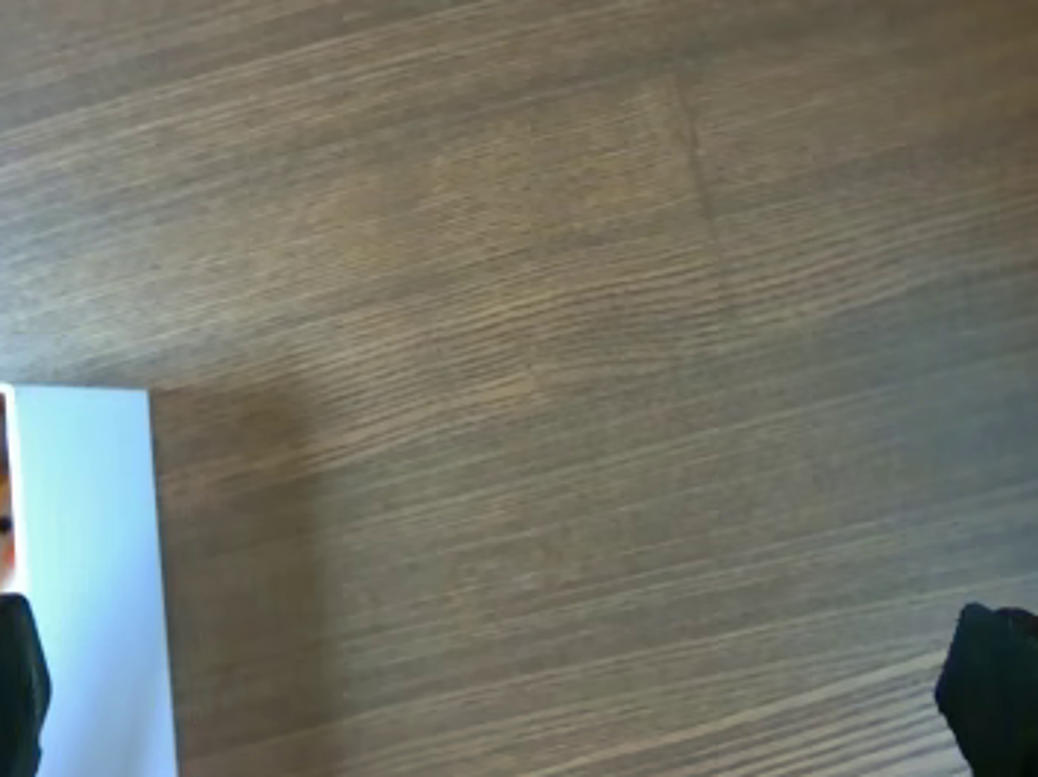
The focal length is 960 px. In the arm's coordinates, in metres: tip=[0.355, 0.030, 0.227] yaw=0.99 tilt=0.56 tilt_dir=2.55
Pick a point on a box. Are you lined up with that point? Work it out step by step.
Box: at (51, 432)
Going straight down, the gripper lands at: (516, 490)
Offset right in the picture ≈ -0.129 m
Offset up in the picture ≈ 0.018 m
Picture right, in the arm's axes = (cos(yaw), sin(yaw)) = (cos(0.99), sin(0.99)) = (0.549, 0.836)
Picture up, in the arm's axes = (-sin(yaw), cos(yaw)) = (-0.836, 0.549)
Move = offset right × picture right + offset up × picture up = -0.129 × (0.549, 0.836) + 0.018 × (-0.836, 0.549) = (-0.086, -0.098) m
Goal = tip + move = (0.355, 0.030) + (-0.086, -0.098) = (0.269, -0.068) m
Distance to move = √((-0.086)² + (-0.098)²) = 0.130 m
Lined up (within 0.02 m)? 0.130 ≥ 0.02, so no
